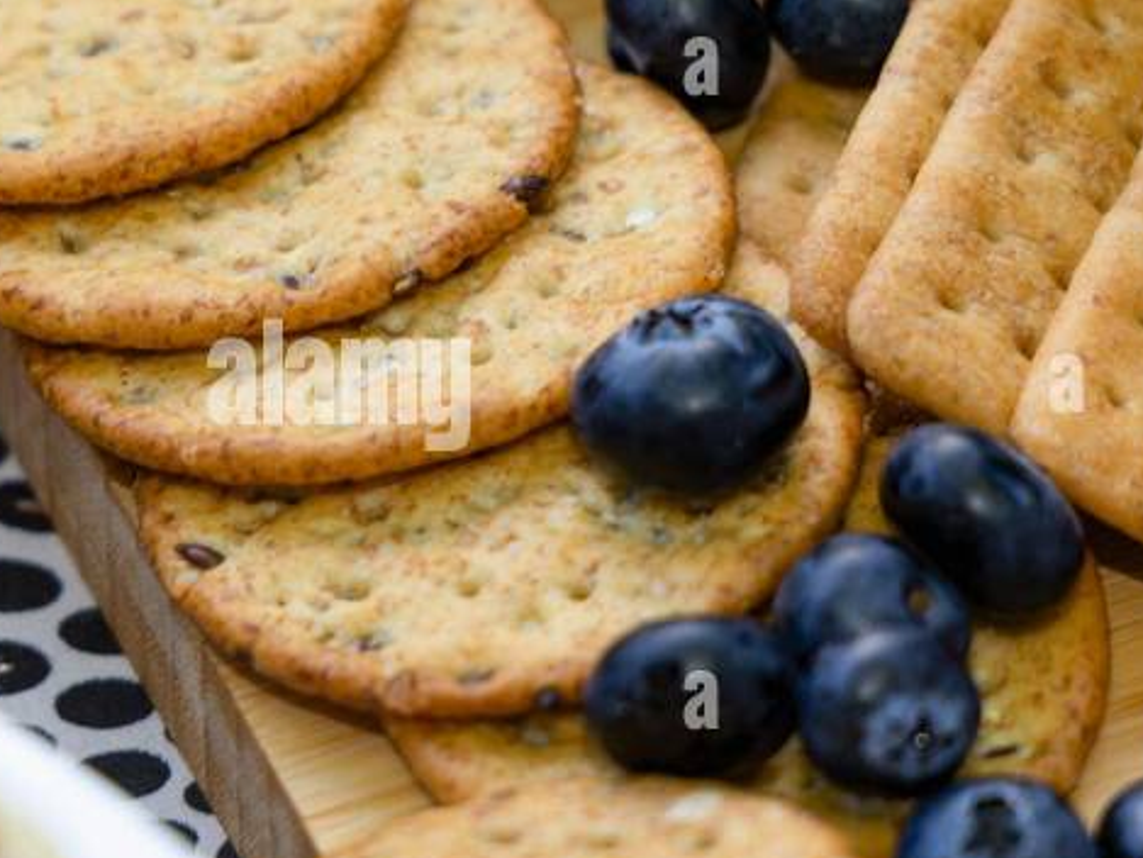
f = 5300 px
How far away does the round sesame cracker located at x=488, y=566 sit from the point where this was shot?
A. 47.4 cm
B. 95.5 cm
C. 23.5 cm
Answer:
A.
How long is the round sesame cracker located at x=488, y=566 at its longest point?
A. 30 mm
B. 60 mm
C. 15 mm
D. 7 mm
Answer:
B.
